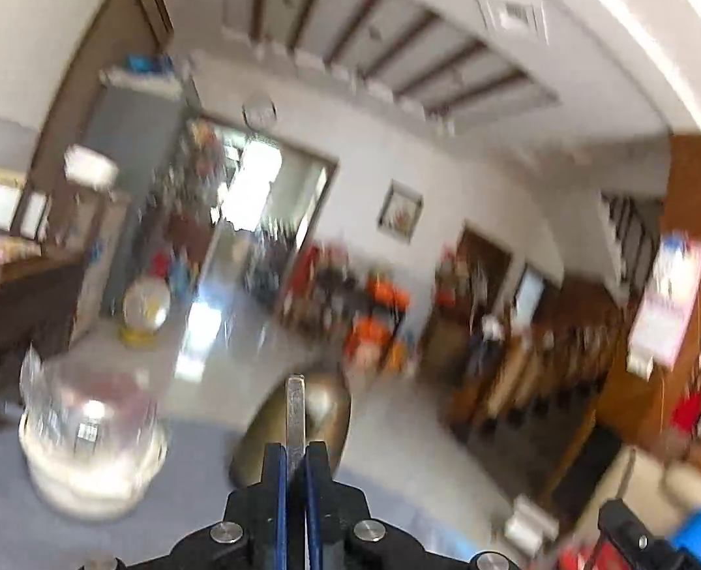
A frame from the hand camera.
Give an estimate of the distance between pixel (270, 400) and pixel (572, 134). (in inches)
137.8 in

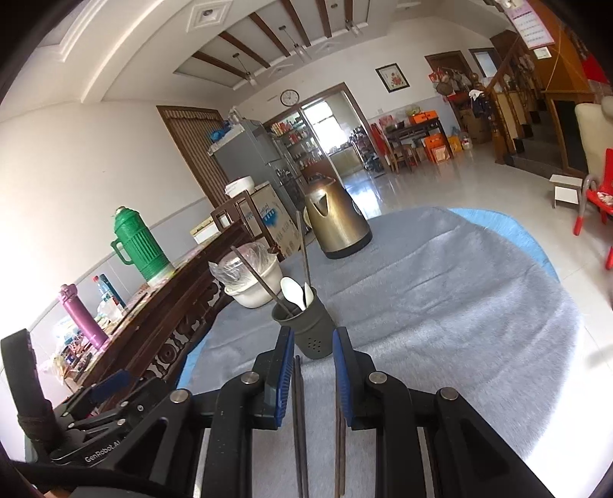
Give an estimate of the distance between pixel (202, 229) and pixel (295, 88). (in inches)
143.8 in

